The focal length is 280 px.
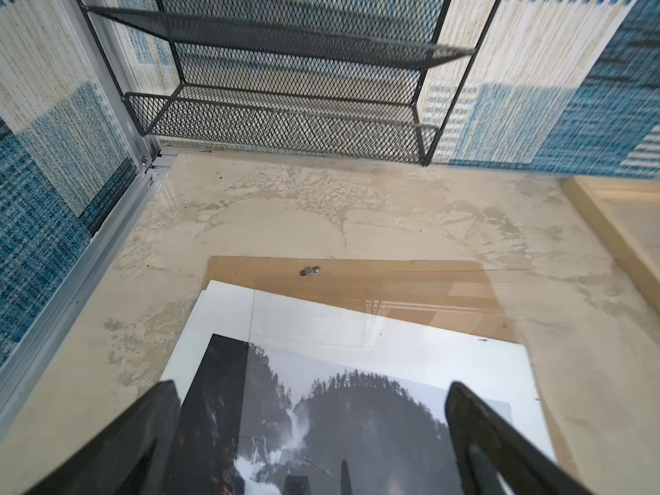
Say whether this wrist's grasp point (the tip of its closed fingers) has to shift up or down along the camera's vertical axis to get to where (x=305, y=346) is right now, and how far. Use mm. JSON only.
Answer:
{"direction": "down", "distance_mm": 34}

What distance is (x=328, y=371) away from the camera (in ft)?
0.78

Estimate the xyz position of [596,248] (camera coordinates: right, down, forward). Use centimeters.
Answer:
(31.9, 0.0, 36.0)

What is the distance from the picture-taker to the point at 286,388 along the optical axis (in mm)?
227

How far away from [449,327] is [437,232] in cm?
11.9

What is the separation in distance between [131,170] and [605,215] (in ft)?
2.21

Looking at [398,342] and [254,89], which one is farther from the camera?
[254,89]

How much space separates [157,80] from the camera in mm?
359

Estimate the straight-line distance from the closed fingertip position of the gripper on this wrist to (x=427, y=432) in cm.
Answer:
17.1

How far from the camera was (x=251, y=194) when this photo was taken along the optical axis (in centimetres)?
36.8

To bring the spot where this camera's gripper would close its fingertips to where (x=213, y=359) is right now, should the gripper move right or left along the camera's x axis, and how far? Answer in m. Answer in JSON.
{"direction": "left", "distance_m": 0.092}

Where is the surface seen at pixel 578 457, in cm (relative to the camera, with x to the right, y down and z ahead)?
(18.3, 14.5, 22.5)

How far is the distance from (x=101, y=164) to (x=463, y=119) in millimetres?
534

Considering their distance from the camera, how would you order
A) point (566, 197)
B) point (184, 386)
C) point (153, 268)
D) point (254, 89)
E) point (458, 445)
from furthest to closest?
point (566, 197) → point (254, 89) → point (153, 268) → point (184, 386) → point (458, 445)

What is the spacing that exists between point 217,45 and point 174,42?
5.6 centimetres

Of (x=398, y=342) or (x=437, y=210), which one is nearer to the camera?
(x=398, y=342)

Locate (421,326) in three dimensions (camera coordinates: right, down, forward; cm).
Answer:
(8.5, 6.9, 27.1)

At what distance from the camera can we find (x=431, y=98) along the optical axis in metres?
0.41

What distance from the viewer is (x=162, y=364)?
0.756 feet

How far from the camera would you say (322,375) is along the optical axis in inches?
9.29

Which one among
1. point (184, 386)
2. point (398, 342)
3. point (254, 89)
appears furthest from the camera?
point (254, 89)

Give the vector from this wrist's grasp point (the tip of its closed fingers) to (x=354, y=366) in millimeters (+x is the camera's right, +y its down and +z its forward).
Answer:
(28, 47, 148)

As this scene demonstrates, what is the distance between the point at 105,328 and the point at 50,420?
2.74 inches

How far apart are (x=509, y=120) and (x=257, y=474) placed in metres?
0.51

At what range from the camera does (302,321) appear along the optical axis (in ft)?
0.86

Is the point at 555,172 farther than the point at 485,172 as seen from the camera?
Yes

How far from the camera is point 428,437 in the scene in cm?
21.9
